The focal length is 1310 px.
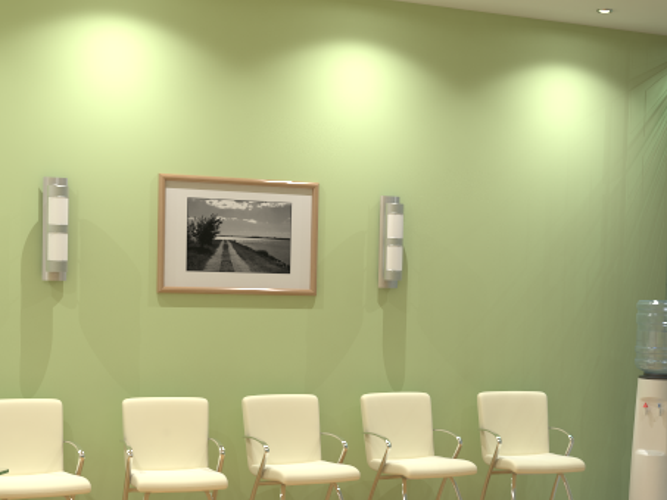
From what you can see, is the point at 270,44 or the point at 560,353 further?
the point at 560,353

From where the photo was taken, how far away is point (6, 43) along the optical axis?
7.47 meters

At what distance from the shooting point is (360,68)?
8257 mm

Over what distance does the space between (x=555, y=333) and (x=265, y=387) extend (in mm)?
2098

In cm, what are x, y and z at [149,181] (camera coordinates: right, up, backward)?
(-106, 39, -775)

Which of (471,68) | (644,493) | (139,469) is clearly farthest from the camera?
(471,68)

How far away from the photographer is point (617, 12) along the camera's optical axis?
8.42 meters

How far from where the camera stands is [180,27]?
7.83 metres

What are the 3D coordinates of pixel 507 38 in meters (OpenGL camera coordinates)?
(1.15, 1.39, -8.65)

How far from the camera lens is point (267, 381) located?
315 inches

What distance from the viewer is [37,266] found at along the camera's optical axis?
751 cm

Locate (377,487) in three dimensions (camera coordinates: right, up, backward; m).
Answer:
(0.28, -1.52, -8.29)

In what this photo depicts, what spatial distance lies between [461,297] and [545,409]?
920mm

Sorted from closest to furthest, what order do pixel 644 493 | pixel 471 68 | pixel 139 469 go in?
pixel 139 469 < pixel 644 493 < pixel 471 68

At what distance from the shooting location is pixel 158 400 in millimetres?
7568

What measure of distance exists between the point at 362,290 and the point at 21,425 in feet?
7.39

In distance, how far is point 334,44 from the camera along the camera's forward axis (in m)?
8.19

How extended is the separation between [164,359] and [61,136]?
141 centimetres

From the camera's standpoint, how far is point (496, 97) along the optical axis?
863 cm

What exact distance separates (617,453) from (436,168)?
2.42 metres

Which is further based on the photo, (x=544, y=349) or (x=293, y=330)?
(x=544, y=349)

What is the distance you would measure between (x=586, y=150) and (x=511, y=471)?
2.28m

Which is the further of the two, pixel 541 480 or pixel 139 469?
pixel 541 480
